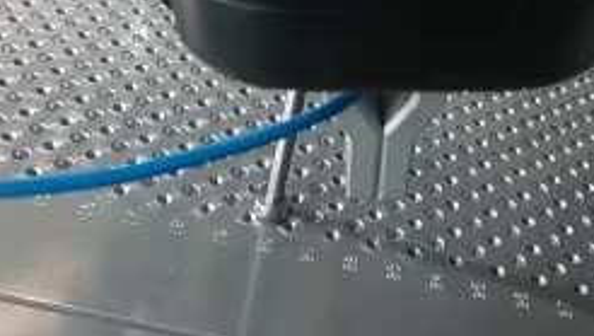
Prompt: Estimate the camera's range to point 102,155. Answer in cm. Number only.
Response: 35.8

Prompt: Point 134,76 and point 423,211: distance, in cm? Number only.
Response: 17.6

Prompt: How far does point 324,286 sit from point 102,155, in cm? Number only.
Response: 12.6

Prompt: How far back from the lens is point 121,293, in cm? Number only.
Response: 29.8

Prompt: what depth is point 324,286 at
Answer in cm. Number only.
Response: 31.9

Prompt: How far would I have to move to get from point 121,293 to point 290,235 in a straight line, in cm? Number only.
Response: 8.1

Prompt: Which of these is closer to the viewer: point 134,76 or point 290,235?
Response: point 290,235

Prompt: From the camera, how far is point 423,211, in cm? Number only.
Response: 36.7

